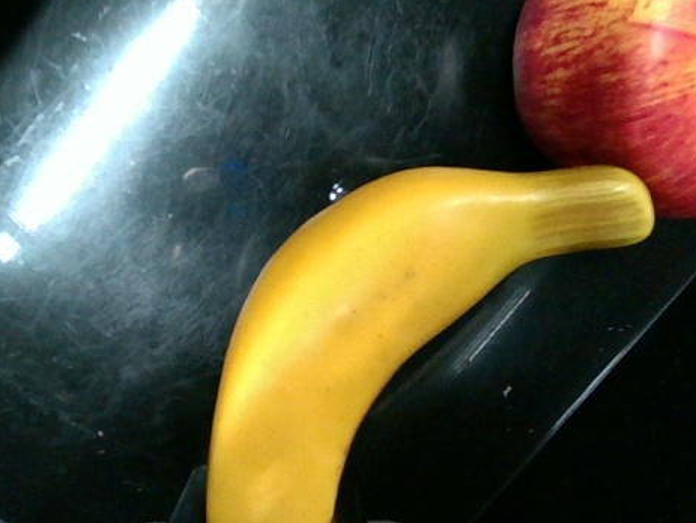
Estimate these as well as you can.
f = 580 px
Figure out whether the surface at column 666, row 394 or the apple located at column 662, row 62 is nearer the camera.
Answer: apple located at column 662, row 62
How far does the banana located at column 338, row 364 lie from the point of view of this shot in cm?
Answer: 12.2
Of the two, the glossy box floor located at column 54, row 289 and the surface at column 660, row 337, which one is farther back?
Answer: surface at column 660, row 337
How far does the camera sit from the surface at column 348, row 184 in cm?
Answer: 17.7
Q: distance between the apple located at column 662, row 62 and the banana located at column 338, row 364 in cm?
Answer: 8.9
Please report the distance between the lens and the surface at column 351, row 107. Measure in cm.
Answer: 17.3
